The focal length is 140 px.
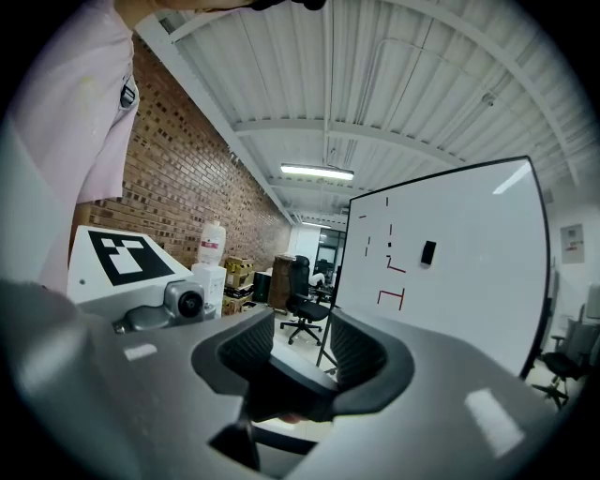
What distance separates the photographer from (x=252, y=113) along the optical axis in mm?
1563

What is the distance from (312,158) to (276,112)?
1.107 metres

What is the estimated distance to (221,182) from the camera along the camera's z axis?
177.3 centimetres

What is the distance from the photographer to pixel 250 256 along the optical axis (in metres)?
3.055

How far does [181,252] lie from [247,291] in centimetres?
130.3

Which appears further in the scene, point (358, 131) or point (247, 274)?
point (247, 274)

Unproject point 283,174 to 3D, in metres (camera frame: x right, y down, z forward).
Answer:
(-0.419, -1.550, 3.193)

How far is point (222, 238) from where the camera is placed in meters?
1.532

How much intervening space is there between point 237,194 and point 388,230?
2260 millimetres

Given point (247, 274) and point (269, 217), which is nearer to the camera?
point (247, 274)

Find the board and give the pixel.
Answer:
(470, 280)

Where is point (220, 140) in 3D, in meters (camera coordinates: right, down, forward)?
(-1.078, -1.337, 1.518)

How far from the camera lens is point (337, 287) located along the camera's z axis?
1100 mm

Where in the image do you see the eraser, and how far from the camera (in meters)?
[427, 253], 0.548 meters

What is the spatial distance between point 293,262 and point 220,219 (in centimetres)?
126.9

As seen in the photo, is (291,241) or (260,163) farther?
(291,241)

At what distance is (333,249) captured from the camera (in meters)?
4.334

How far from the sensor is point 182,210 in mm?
1260

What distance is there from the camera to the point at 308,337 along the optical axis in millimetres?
1824
